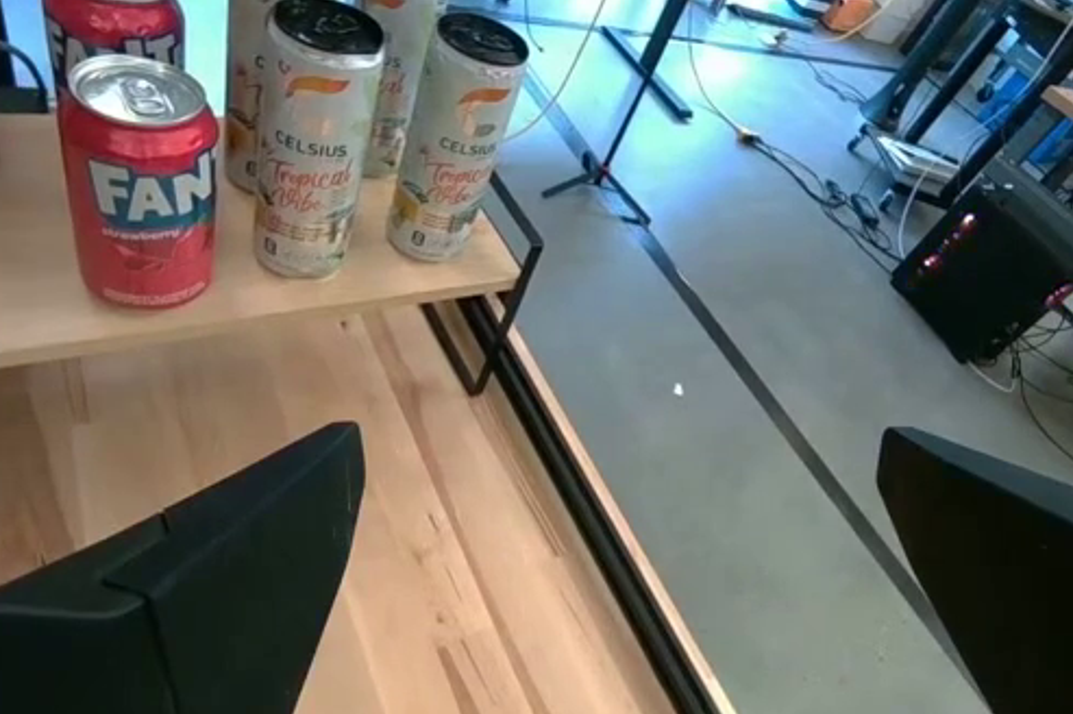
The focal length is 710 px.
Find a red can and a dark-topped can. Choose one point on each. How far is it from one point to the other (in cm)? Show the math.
Red can: pixel (112, 11), depth ~ 35.9 cm
Dark-topped can: pixel (475, 66), depth ~ 38.8 cm
Difference across the image ~ 18.5 cm
Depth difference = 38.8 - 35.9 = 2.9 cm
Distance = sqrt(difference across the image**2 + depth difference**2) = sqrt(18.5**2 + 2.9**2) = 18.7 cm
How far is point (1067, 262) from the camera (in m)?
2.35
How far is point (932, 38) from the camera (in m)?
3.63
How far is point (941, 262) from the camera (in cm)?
270.5
